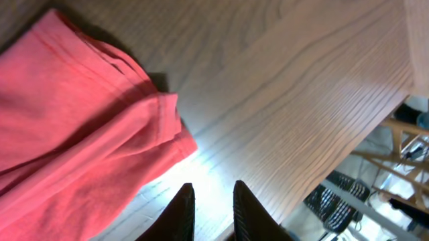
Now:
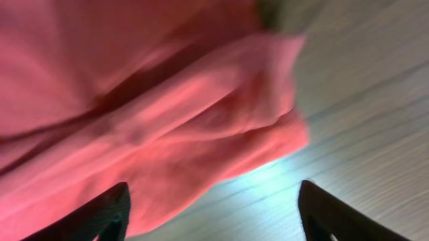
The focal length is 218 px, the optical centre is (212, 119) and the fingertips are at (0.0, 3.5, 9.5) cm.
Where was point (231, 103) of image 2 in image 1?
[145, 131]
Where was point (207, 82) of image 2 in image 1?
[131, 121]
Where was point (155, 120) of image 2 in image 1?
[102, 146]
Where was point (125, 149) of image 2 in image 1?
[83, 169]
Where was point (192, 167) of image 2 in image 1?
[128, 174]
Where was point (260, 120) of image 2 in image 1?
[164, 138]
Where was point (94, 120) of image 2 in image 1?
[62, 152]
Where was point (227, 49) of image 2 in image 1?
[139, 103]
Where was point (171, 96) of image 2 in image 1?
[110, 132]
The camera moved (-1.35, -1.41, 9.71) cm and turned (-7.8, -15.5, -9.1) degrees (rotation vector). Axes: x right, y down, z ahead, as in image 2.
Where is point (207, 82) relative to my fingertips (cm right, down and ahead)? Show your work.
Match in image 1: (131, 121)
Lens distortion: small, but the parallax is too slight for a reliable depth
Estimated depth: about 11.2 cm
Right of the camera = (x - centre x) * depth / focal length = (207 - 212) * 11.2 / 218 = -0.3 cm
Down from the camera = (y - centre y) * depth / focal length = (82 - 119) * 11.2 / 218 = -1.9 cm
Offset = (right, down, depth) - fingertips = (-0.3, -1.9, 11.2) - (0.0, 3.5, 9.5) = (-0.3, -5.4, 1.7) cm
If I closed now, would that point be between the fingertips? no
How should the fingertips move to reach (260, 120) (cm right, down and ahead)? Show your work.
Match in image 1: (164, 138)
Lens distortion: small
Without the rotation = (164, 138) rotated by (7.8, 15.5, 9.1) degrees = (224, 105)
Disparity in x = 224 - 260 = -36 px
Pixels from centre = 224 - 212 = 12 px
Depth = (focal length * move right - pixels from centre * move ahead) / disparity = (218 * (-1.35) - 12 * 9.71) / (-36) = (-294.3 - 116.52) / (-36) = -410.82 / (-36) = 11.4 cm
Right of the camera = (x - centre x) * depth / focal length = (260 - 212) * 11.4 / 218 = 2.5 cm
Down from the camera = (y - centre y) * depth / focal length = (120 - 119) * 11.4 / 218 = 0.1 cm
Offset = (right, down, depth) - fingertips = (2.5, 0.1, 11.4) - (0.0, 3.5, 9.5) = (2.5, -3.4, 1.9) cm
If I closed now, would that point be between the fingertips? no
